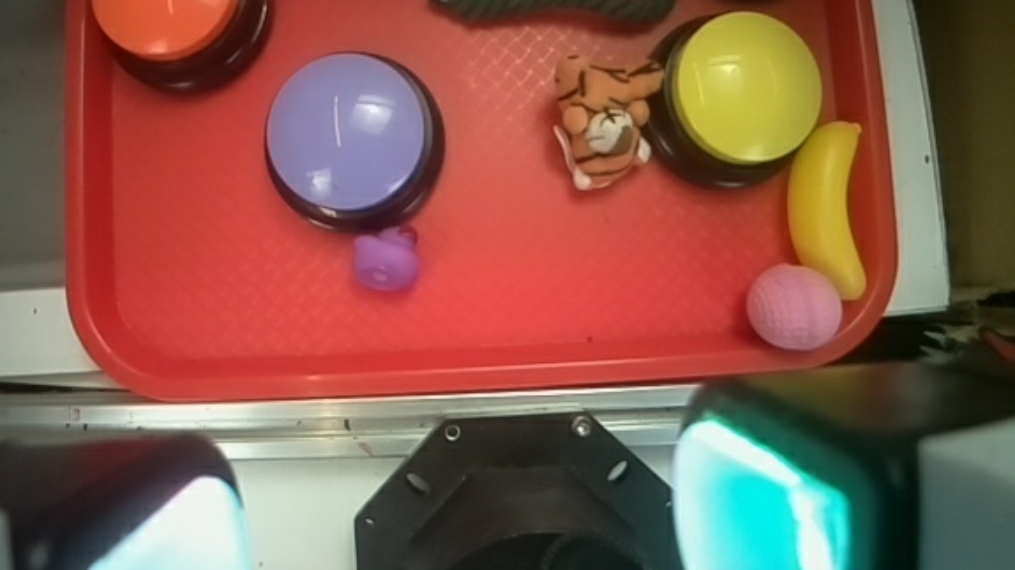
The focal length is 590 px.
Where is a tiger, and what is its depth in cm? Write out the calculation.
Location: (606, 112)
Edges: (600, 187), (609, 66)
Span in pixels = sqrt((609 - 600)^2 + (187 - 66)^2) = 121 px
Physical span: about 5.7 cm
Distance = focal length * physical span / span in pixels = 590 * 5.7 / 121 = 27.8 cm
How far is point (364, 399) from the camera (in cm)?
28.2
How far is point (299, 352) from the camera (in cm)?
28.5
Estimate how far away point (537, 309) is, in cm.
29.0
